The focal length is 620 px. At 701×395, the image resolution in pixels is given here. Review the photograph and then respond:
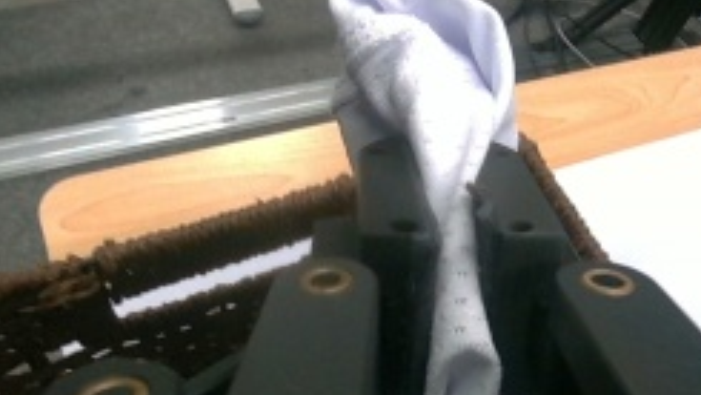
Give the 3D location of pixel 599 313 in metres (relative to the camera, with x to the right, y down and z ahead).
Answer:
(0.029, 0.013, 0.070)

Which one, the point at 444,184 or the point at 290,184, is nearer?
the point at 444,184

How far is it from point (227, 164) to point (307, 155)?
53mm

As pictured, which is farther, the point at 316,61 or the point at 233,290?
the point at 316,61

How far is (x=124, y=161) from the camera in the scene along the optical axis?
1.191 metres

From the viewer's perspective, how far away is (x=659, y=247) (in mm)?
392

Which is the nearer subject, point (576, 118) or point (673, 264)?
point (673, 264)

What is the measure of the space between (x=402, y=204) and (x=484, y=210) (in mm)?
12

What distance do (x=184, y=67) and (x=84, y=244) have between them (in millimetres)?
1078

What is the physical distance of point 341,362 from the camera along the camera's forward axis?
0.064 metres

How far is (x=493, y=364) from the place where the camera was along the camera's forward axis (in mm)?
84

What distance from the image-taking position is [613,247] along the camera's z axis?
1.267 feet

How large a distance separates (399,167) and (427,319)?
0.029 metres

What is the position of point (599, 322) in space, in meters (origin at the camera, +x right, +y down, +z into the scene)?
(0.028, 0.014, 0.068)

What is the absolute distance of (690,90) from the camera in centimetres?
53.9

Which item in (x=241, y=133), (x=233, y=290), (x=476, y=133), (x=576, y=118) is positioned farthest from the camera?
(x=241, y=133)

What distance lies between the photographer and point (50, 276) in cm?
19.3

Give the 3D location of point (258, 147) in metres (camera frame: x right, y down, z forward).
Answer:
(-0.061, -0.033, 0.428)

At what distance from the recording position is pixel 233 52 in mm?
1433

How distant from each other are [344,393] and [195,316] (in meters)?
0.210

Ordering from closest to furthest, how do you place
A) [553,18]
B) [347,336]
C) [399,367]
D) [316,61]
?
[347,336]
[399,367]
[316,61]
[553,18]

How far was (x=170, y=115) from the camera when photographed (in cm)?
128.1

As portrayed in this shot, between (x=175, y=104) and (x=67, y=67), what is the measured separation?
23.7 centimetres
